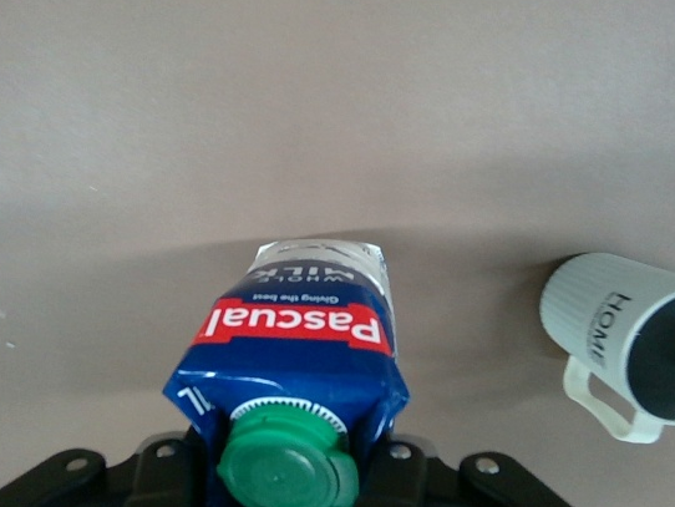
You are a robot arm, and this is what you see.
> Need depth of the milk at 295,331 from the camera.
Roughly 13.6 cm.
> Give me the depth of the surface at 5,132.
Roughly 30.7 cm.
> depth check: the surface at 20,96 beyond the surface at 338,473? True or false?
True.
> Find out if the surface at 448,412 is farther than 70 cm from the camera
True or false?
False.
